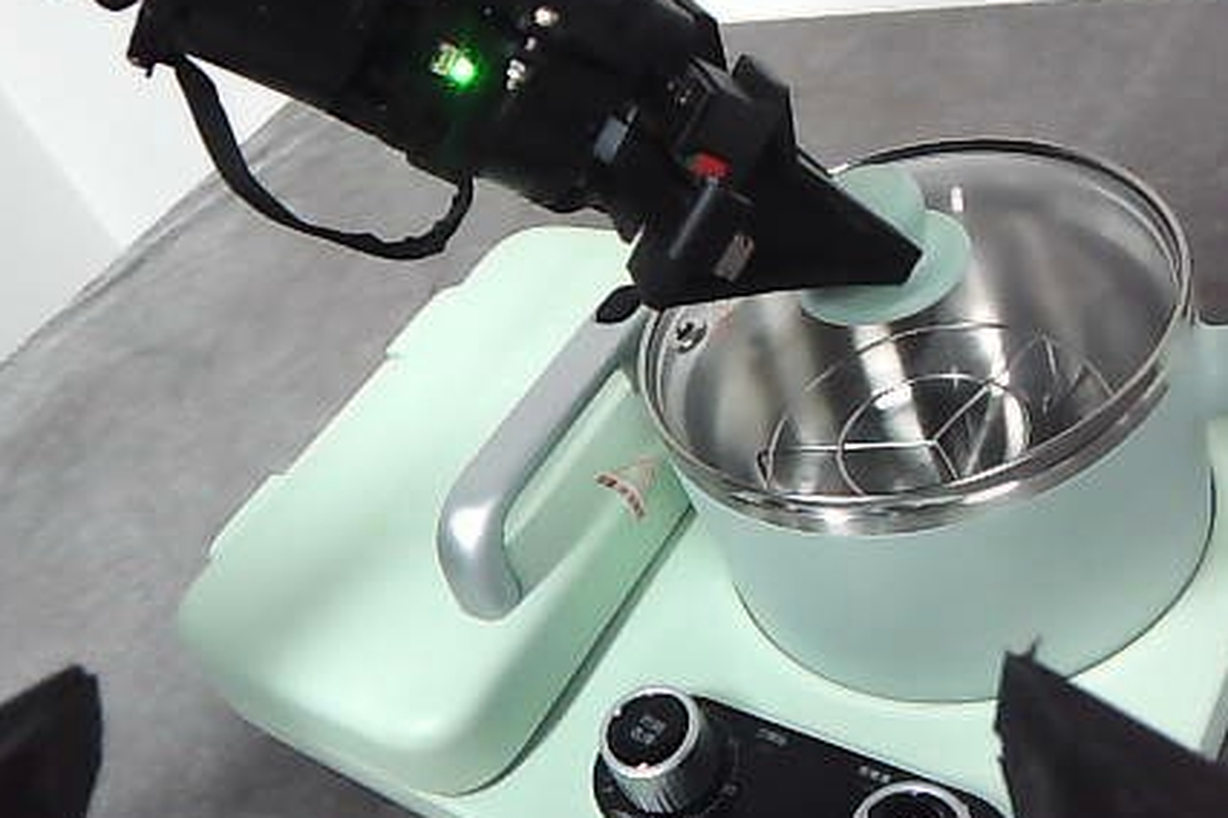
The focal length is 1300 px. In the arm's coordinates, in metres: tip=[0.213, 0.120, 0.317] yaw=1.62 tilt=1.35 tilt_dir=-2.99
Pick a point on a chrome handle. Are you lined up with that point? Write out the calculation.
Chrome handle: pixel (471, 534)
Where the gripper would land, going straight down: below the image
Error right in the image ≈ -0.103 m
Error up in the image ≈ 0.244 m
Image right, in the arm's axes = (cos(yaw), sin(yaw)) = (cos(1.62), sin(1.62)) = (-0.049, 0.999)
Image up, in the arm's axes = (-sin(yaw), cos(yaw)) = (-0.999, -0.049)
Move = error right × image right + error up × image up = -0.103 × (-0.049, 0.999) + 0.244 × (-0.999, -0.049) = (-0.239, -0.115) m
Goal = tip + move = (0.213, 0.120) + (-0.239, -0.115) = (-0.026, 0.005) m
Length of the move = √((-0.239)² + (-0.115)²) = 0.265 m
Lined up (within 0.02 m)? 0.265 ≥ 0.02, so no
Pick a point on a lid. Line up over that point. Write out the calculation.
Lid: pixel (822, 410)
Where the gripper would land, going straight down: below the image
Error right in the image ≈ 0.020 m
Error up in the image ≈ 0.239 m
Image right, in the arm's axes = (cos(yaw), sin(yaw)) = (cos(1.62), sin(1.62)) = (-0.049, 0.999)
Image up, in the arm's axes = (-sin(yaw), cos(yaw)) = (-0.999, -0.049)
Move = error right × image right + error up × image up = 0.020 × (-0.049, 0.999) + 0.239 × (-0.999, -0.049) = (-0.240, 0.008) m
Goal = tip + move = (0.213, 0.120) + (-0.240, 0.008) = (-0.027, 0.128) m
Length of the move = √((-0.240)² + 0.008²) = 0.240 m
Lined up to begin with (within 0.02 m)? 0.240 ≥ 0.02, so no
